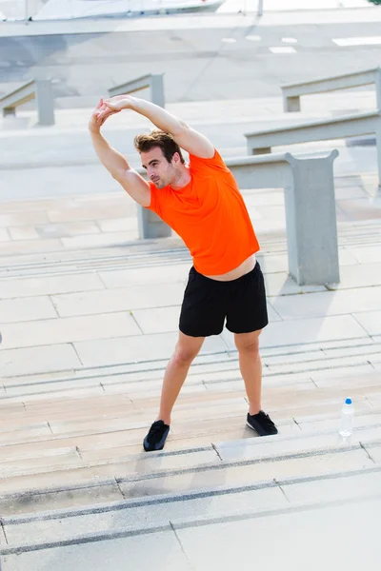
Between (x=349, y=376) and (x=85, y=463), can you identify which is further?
(x=349, y=376)

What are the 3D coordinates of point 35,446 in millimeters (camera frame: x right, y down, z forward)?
(-811, 846, 4844)

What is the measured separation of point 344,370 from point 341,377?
0.14 meters

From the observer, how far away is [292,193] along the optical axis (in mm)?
7789

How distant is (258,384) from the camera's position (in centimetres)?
501

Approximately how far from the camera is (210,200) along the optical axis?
4418mm

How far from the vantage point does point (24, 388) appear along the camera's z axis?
597 cm

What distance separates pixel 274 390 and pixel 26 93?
15.5 m

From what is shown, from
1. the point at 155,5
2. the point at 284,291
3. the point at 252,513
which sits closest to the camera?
the point at 252,513

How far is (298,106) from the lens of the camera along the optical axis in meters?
18.9

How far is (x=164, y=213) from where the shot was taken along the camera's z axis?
4.55 m

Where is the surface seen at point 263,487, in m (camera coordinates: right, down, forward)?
(0.30, 0.84, 3.83)

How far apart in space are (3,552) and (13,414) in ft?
7.06

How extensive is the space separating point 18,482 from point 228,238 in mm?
1516

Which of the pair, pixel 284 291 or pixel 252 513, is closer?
pixel 252 513

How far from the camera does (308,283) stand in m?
7.74

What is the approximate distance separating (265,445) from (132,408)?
1224 millimetres

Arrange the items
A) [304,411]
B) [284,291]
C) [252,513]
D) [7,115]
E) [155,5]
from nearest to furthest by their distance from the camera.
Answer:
[252,513], [304,411], [284,291], [7,115], [155,5]

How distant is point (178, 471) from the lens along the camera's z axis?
417 cm

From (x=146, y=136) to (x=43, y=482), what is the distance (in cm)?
168

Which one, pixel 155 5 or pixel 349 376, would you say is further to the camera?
pixel 155 5

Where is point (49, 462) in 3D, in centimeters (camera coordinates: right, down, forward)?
(-70, 87, 454)

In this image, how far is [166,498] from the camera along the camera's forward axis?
3.78m
